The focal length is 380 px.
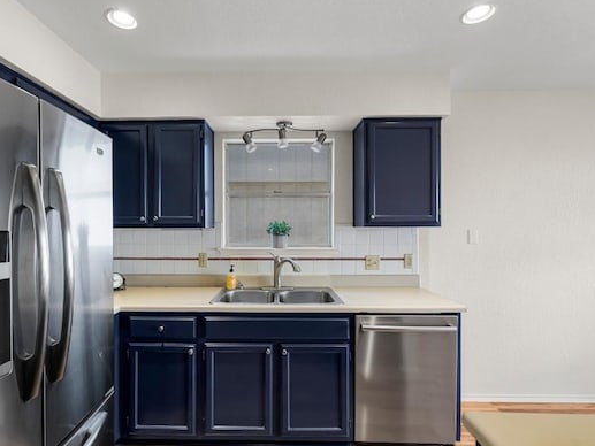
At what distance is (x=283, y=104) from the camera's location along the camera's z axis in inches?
97.5

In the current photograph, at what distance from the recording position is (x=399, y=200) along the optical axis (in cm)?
255

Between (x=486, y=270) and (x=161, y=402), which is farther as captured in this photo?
(x=486, y=270)

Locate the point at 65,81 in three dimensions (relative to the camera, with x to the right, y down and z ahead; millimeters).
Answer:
(-1285, -785, 2036)

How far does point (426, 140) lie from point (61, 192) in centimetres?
215

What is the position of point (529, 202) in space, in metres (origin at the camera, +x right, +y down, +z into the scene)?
(1.73, -0.15, 2.94)

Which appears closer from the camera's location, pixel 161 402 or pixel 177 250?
pixel 161 402

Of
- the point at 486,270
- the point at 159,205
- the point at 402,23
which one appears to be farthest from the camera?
the point at 486,270

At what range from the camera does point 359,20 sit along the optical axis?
6.24 feet

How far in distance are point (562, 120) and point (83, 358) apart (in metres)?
3.42

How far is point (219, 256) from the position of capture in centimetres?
284

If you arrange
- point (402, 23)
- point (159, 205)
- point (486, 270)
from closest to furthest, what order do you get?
point (402, 23), point (159, 205), point (486, 270)

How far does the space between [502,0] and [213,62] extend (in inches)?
60.2

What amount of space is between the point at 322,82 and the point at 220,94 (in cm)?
67

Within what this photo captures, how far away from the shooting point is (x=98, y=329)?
1.40m

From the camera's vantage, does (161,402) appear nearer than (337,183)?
Yes

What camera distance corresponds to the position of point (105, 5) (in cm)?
172

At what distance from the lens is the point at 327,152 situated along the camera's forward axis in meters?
2.93

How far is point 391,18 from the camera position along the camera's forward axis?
191cm

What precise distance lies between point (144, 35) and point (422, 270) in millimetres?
2399

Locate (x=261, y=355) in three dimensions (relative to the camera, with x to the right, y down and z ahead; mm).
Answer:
(-209, 769, 2164)

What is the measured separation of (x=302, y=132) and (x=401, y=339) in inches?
63.4

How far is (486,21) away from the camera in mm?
1965
